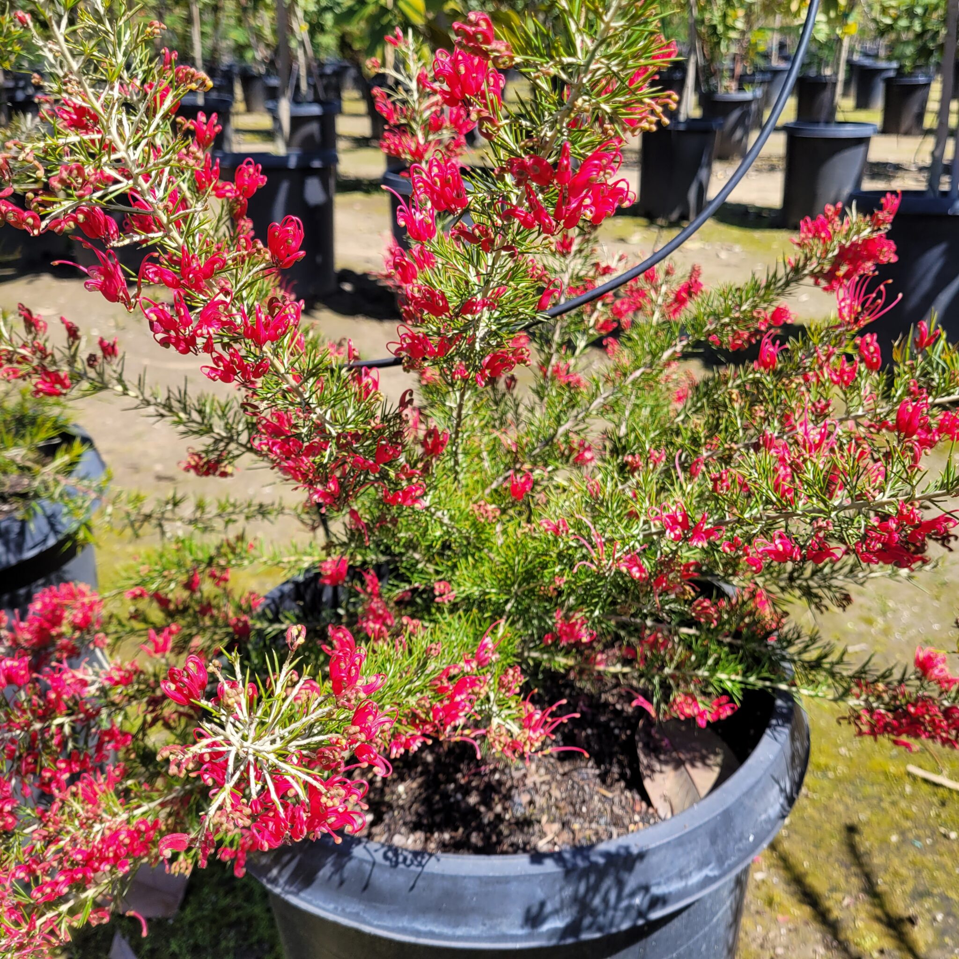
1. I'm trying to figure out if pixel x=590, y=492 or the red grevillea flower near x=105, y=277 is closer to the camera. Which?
The red grevillea flower near x=105, y=277 is in front.
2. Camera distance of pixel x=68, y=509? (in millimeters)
I'd say 993 millimeters.
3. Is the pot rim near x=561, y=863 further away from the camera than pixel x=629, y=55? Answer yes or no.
Yes
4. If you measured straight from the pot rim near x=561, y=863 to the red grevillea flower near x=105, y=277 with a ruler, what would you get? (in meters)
About 0.449 meters apart.
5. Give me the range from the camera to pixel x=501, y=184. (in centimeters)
Depth: 72.3 centimeters.
